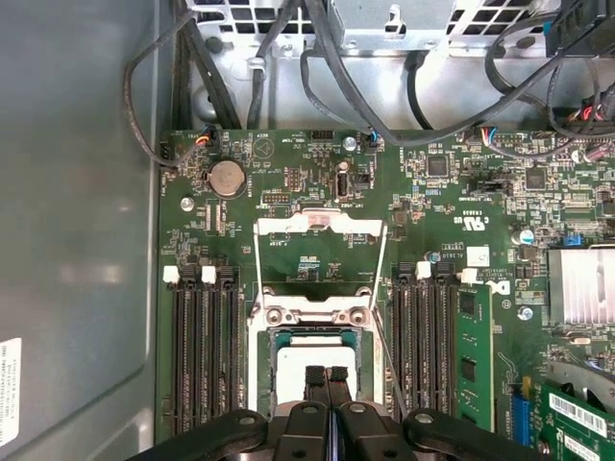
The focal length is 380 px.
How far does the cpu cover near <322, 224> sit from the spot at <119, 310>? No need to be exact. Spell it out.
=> eleven centimetres
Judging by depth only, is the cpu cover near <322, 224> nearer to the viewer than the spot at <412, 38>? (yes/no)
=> no
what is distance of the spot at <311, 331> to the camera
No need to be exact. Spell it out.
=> twenty-one centimetres
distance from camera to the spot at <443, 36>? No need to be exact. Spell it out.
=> fifteen centimetres
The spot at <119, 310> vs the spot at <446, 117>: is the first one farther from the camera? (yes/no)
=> no
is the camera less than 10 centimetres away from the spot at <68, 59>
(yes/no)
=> no
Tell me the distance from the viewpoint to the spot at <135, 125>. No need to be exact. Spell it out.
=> nineteen centimetres
